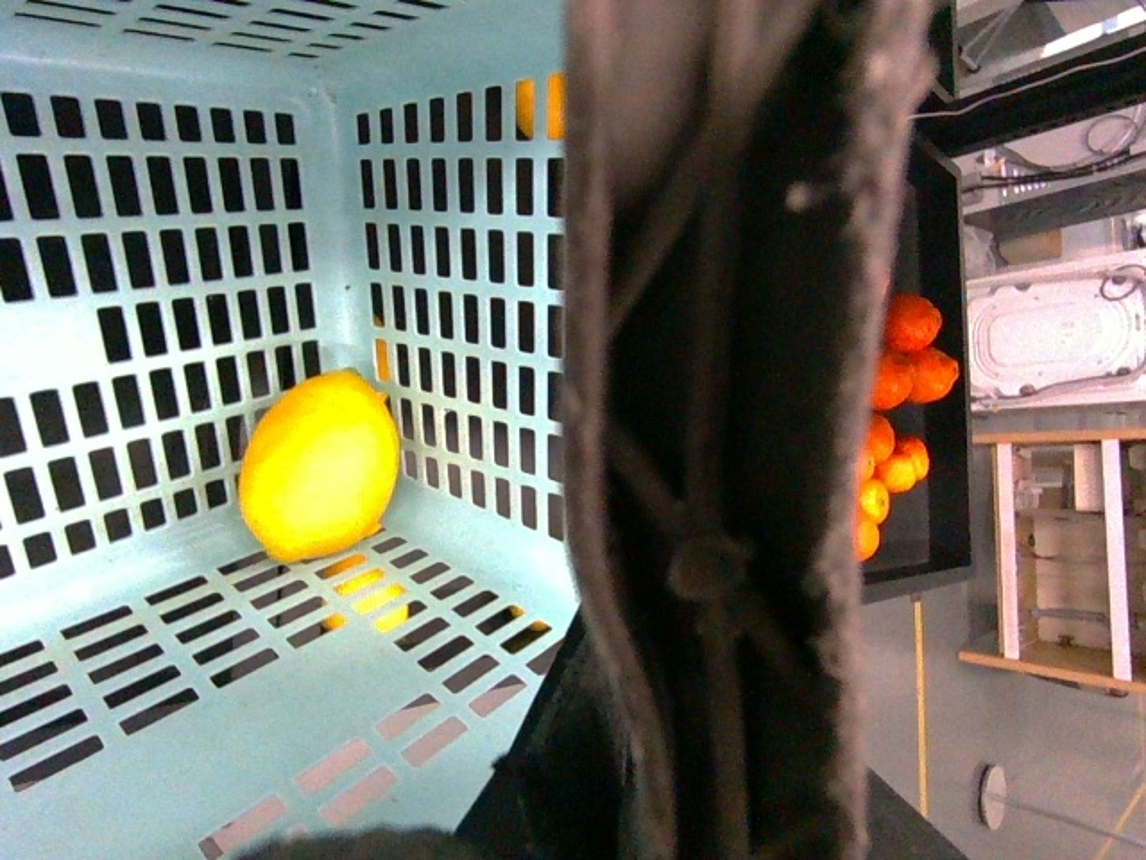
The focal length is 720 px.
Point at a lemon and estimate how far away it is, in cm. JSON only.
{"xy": [319, 466], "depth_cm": 28.9}
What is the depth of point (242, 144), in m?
0.274
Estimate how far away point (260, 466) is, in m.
0.284
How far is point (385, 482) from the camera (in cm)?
31.0
